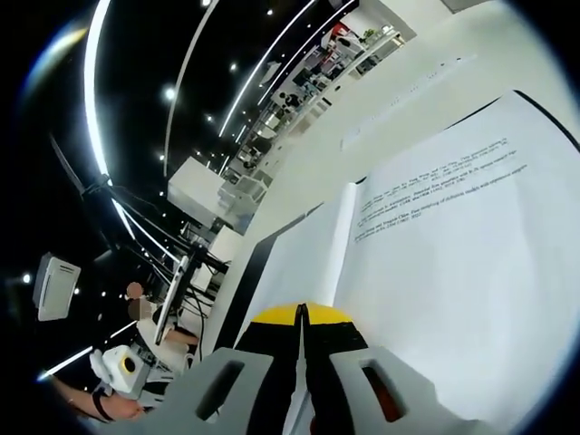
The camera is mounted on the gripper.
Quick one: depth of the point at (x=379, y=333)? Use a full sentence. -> The range from the camera to the point at (x=379, y=333) is 8.2 cm.
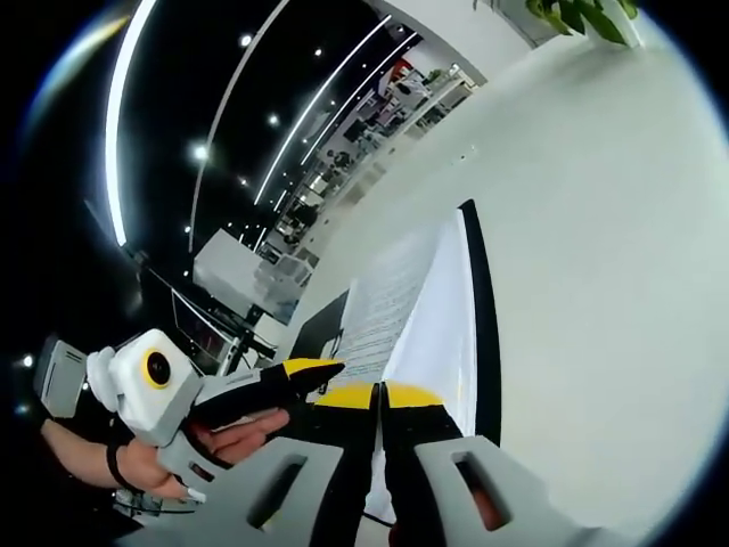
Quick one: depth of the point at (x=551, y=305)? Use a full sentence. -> The range from the camera to the point at (x=551, y=305) is 11.7 cm.
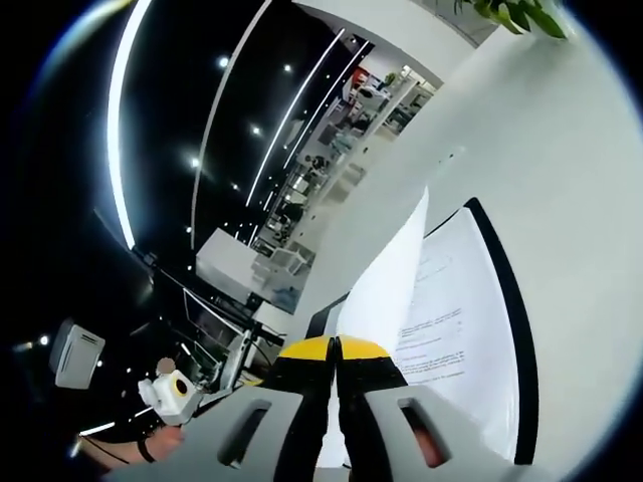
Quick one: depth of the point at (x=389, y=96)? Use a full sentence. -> The range from the camera to the point at (x=389, y=96) is 350.2 cm.
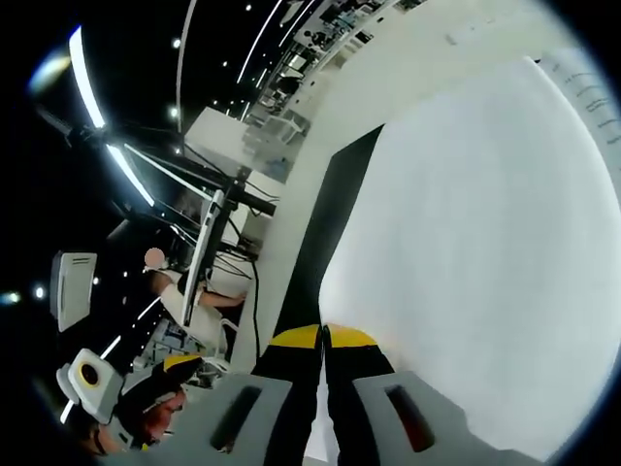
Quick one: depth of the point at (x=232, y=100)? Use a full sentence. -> The range from the camera to the point at (x=232, y=100) is 384.5 cm.
